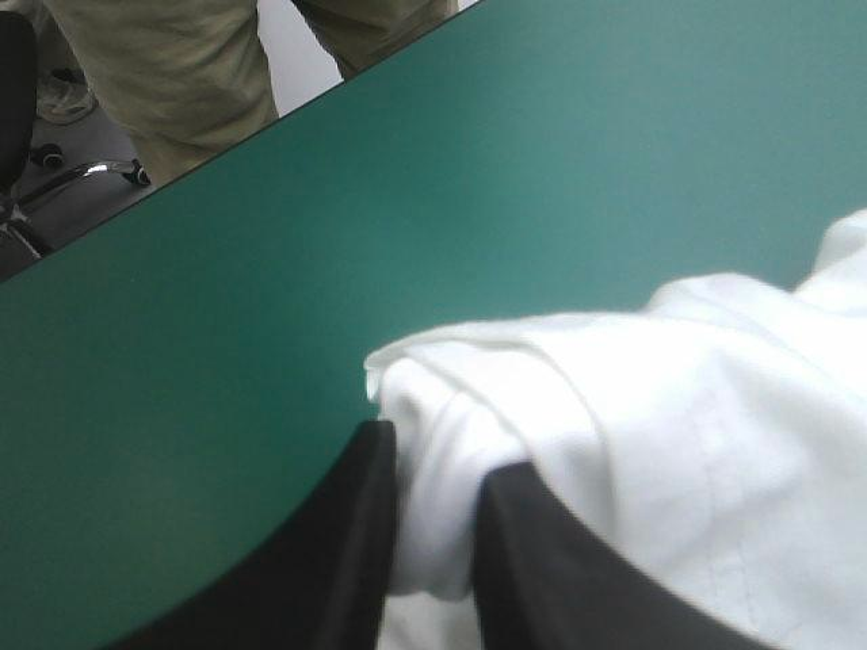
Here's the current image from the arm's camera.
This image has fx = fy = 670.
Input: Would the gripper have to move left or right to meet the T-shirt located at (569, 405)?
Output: right
